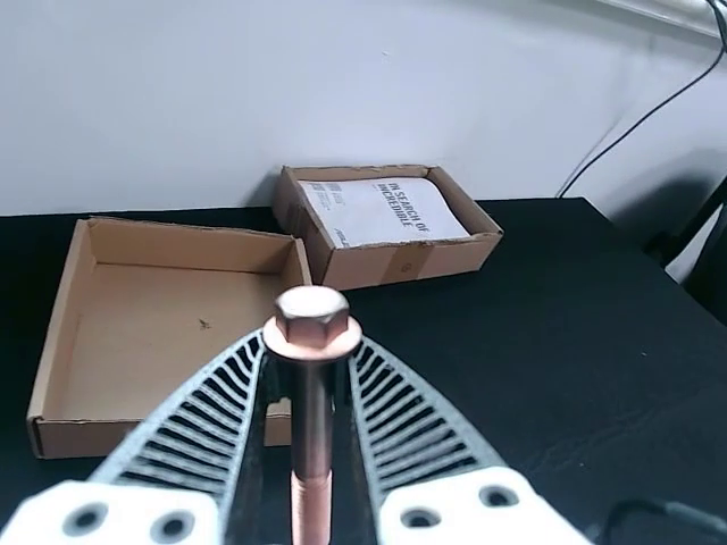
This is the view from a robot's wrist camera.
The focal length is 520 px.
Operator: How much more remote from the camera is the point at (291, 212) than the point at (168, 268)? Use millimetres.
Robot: Depth difference is 76 millimetres.
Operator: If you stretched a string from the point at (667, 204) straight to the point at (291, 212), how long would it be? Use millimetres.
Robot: I get 769 millimetres.
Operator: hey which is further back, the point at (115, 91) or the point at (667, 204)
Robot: The more distant is the point at (667, 204).
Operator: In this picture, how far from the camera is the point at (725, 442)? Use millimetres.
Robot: Roughly 528 millimetres from the viewpoint.
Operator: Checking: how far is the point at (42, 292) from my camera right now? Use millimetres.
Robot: I'd say 420 millimetres.
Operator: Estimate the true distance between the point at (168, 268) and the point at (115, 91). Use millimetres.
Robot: The distance is about 157 millimetres.
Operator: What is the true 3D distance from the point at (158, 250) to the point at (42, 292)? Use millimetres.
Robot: Roughly 95 millimetres in a straight line.
